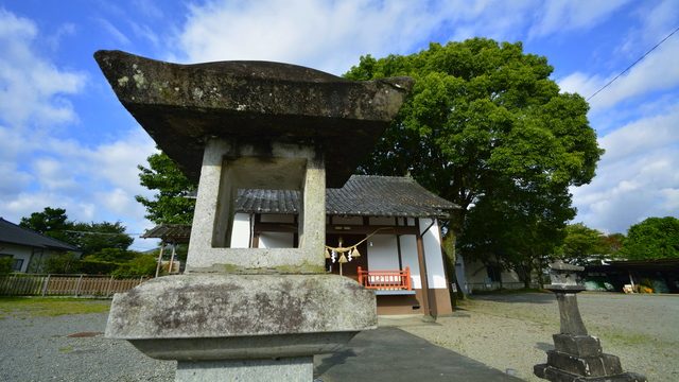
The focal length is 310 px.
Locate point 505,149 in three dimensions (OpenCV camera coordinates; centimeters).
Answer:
(657, -166, 1232)

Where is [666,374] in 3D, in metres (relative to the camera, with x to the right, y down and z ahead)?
(5.46, 3.05, 5.19)

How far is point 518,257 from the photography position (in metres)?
28.4

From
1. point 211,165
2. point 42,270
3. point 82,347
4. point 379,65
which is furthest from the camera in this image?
point 42,270

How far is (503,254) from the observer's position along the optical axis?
29.7m

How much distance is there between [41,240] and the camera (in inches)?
974

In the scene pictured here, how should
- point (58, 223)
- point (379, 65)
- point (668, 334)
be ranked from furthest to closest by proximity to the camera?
point (58, 223) → point (379, 65) → point (668, 334)

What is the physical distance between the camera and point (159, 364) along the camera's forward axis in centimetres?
573

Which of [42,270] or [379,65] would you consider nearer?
[379,65]

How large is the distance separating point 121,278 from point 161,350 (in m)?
21.8

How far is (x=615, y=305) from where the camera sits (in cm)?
1591

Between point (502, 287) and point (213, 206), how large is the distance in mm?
37622

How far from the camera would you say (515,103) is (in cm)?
1405

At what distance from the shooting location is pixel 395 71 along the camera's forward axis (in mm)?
16828

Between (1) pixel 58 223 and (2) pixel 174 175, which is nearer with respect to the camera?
(2) pixel 174 175

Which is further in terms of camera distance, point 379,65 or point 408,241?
point 379,65

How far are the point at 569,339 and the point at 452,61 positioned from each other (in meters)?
13.6

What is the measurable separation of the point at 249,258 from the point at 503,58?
17.4 m

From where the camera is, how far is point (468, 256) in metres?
30.8

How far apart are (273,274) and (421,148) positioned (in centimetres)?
1650

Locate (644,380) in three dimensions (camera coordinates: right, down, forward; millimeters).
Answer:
(4531, 2813, 4625)

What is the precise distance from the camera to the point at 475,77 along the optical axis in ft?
47.2

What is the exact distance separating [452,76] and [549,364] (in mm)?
12008
